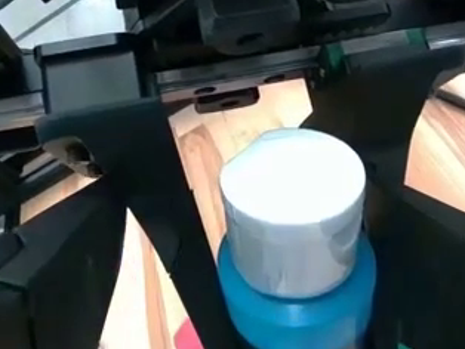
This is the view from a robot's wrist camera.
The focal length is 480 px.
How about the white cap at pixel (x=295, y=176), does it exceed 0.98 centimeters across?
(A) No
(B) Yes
B
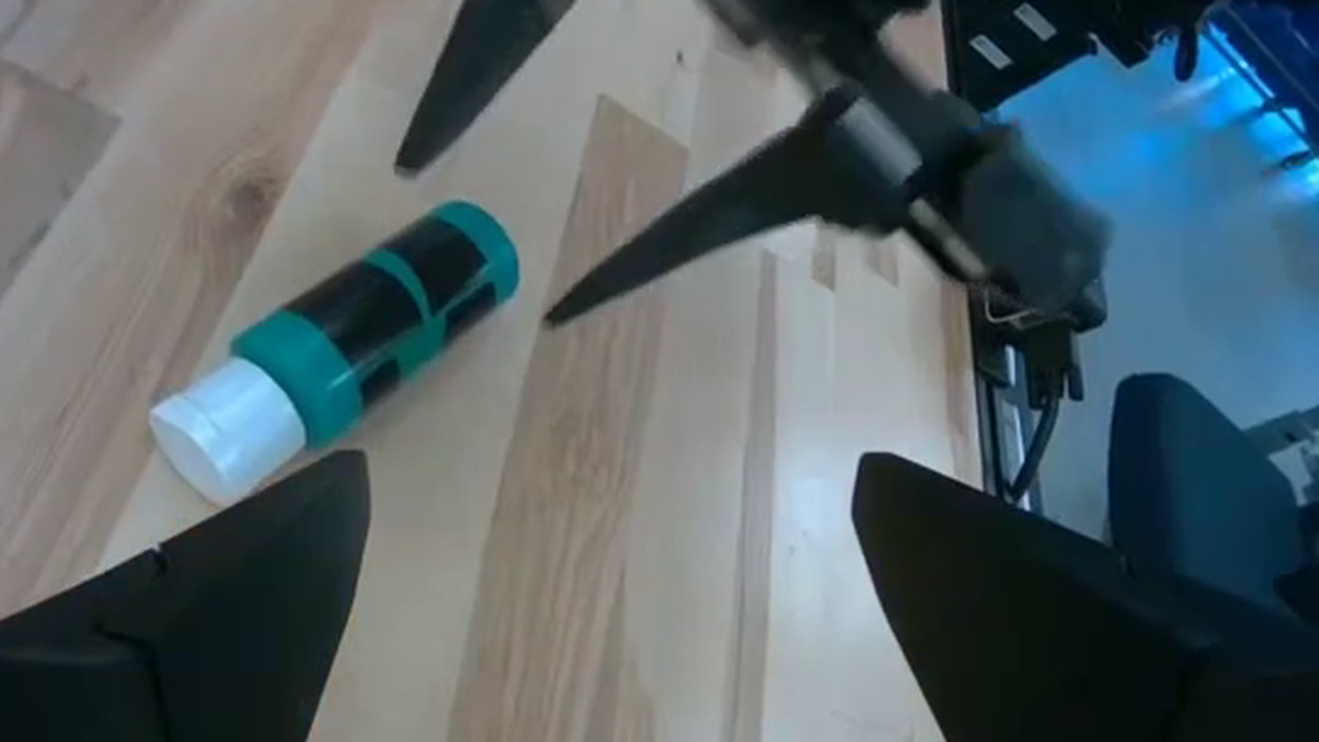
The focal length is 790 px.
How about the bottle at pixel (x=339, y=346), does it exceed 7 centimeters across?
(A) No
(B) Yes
A
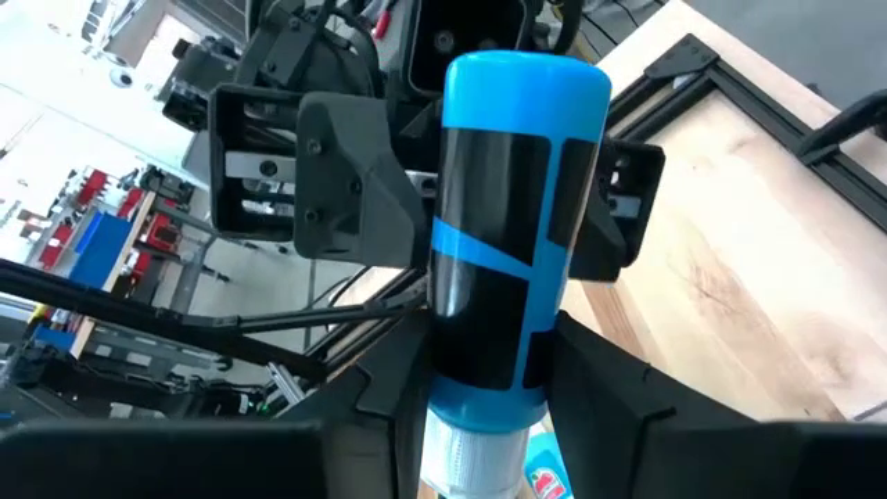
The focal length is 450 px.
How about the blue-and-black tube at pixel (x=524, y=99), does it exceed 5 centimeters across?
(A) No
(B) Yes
A
